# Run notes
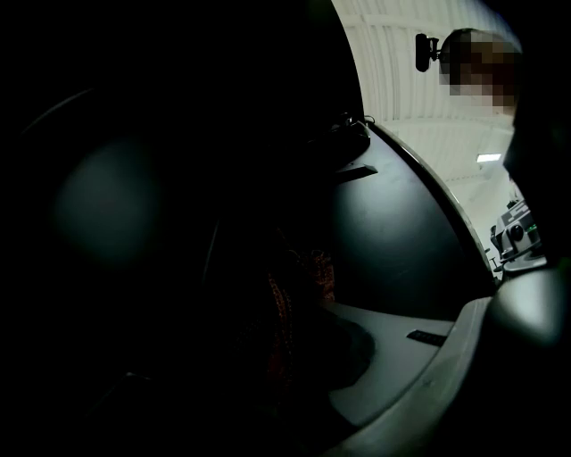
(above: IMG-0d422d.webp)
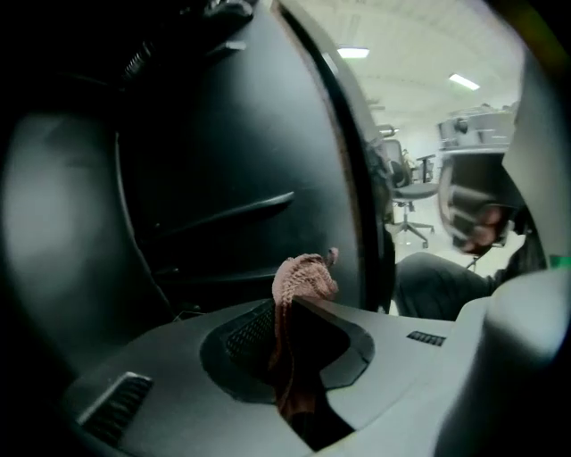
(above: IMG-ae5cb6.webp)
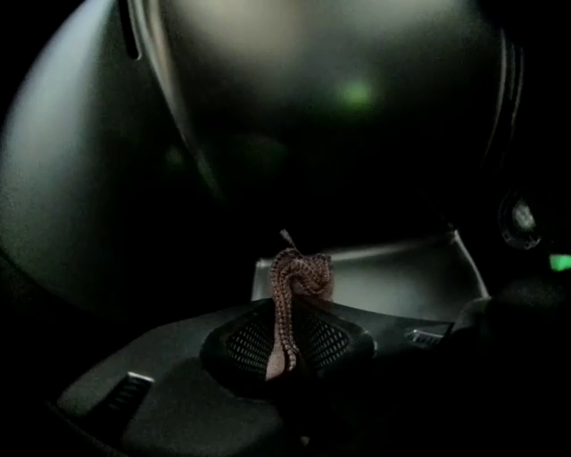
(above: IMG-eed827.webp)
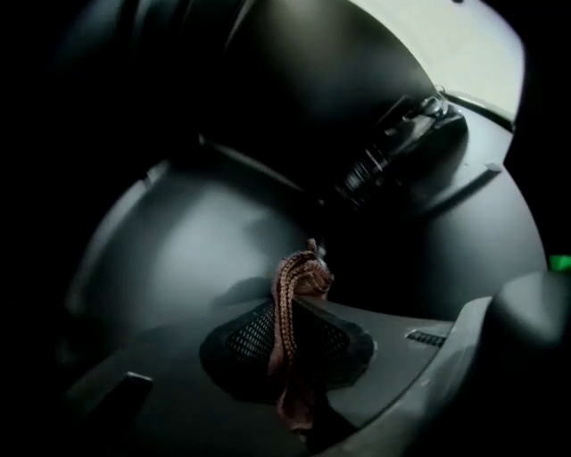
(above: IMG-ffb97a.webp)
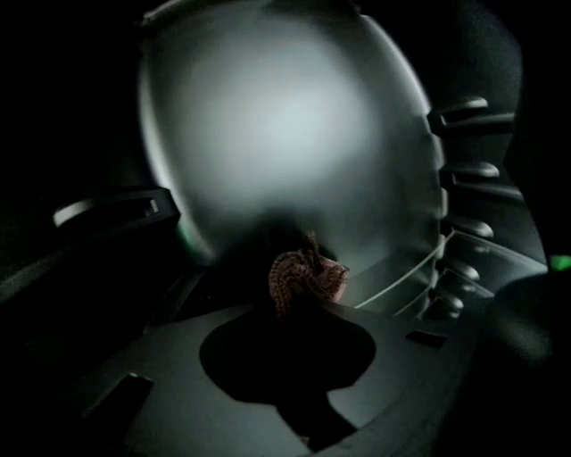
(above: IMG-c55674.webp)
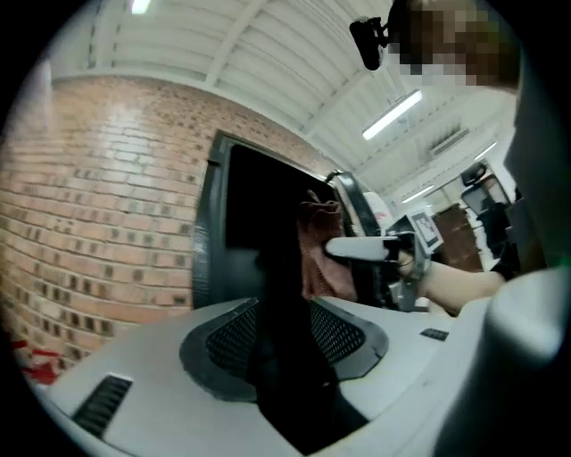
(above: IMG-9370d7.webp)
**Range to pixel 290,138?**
1370 mm.

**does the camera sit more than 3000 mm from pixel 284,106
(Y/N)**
N.

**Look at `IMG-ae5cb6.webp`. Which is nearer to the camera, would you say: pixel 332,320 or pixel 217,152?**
Pixel 332,320.

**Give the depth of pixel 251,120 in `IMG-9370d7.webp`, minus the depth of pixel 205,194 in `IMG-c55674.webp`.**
955 mm.

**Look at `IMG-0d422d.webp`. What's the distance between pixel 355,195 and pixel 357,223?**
39 mm.

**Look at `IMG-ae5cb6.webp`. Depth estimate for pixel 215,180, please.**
124 mm.

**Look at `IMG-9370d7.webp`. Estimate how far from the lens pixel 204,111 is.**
732 mm.

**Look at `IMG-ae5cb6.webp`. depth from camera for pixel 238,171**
121 mm.

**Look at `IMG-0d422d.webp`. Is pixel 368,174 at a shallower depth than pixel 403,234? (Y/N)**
N.

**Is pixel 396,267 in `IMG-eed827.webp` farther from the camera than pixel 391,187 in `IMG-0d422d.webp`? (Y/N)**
N.

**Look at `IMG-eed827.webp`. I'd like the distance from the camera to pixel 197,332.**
46 mm.

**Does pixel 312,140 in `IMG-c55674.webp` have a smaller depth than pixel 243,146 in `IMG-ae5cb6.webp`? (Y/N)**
Y.

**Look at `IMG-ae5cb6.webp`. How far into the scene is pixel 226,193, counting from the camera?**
124 mm.

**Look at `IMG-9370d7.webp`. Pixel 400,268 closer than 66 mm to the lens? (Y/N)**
N.

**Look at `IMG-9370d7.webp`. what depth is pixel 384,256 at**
145 mm.

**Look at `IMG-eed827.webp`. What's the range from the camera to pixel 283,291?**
106 mm.

